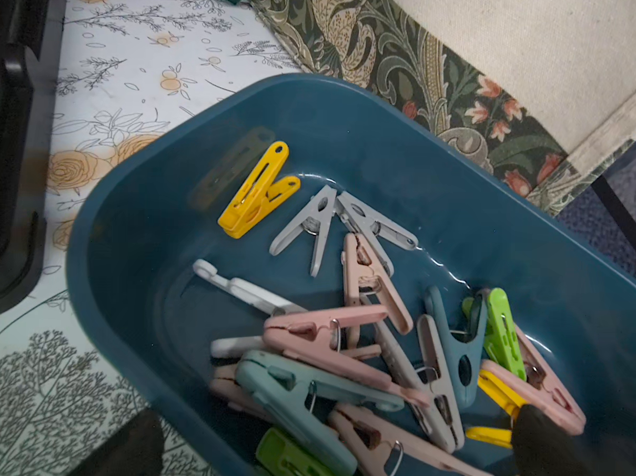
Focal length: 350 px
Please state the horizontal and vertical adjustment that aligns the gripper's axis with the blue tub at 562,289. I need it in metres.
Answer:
right: 0.115 metres, down: 0.021 metres
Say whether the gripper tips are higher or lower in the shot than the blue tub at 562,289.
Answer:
lower
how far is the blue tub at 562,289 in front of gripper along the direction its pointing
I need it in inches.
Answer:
3.4 inches
